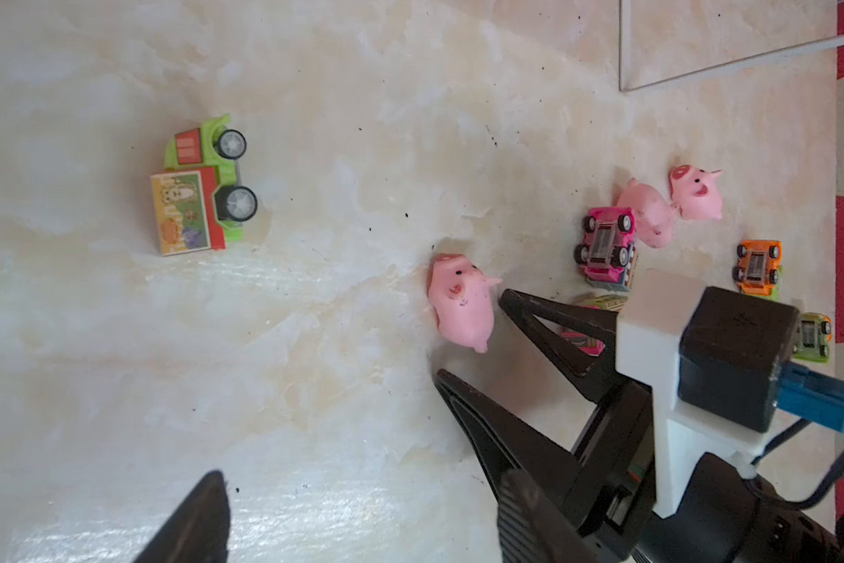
How far left/right must the TCP travel to sit in line with the pink pig at [458, 288] in cm? Leave out the unit. Count right as positive. Answer: 4.8
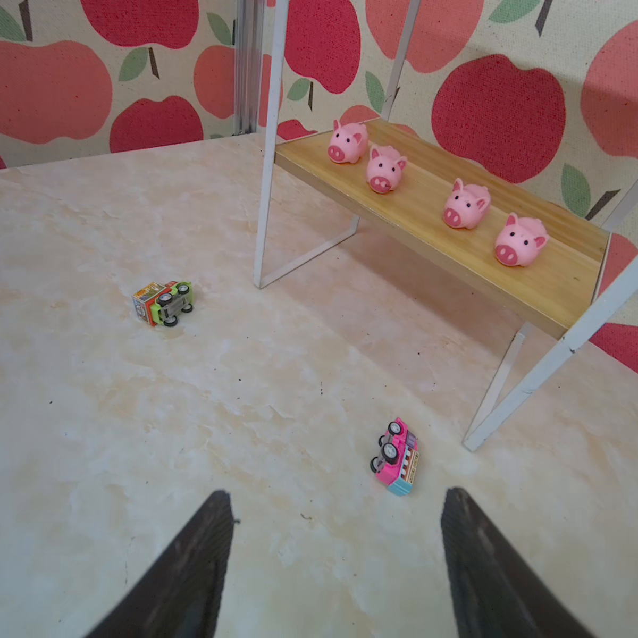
How far left/right must the TCP travel to sit in line with the pink truck at [393, 466] in cm? Leave out the unit. Use signs: + is right. Answer: 4.7
